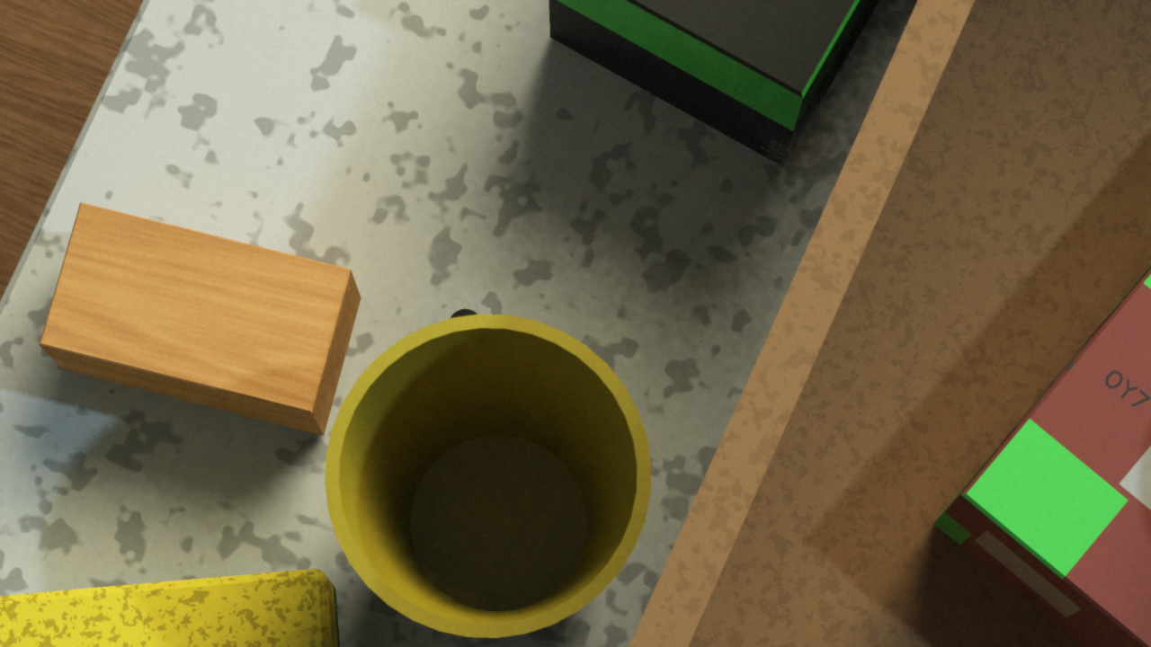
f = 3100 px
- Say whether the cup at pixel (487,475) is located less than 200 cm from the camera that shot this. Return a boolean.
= true
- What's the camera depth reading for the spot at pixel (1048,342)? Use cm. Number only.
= 74.3
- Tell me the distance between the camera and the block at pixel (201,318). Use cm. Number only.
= 71.1
